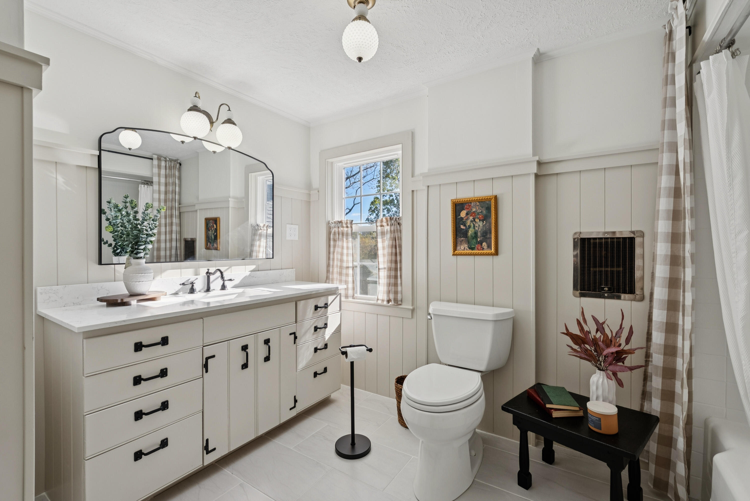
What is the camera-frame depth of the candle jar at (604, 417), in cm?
139.1
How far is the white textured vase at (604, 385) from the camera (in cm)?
153.0
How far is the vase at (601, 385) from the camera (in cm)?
153.0
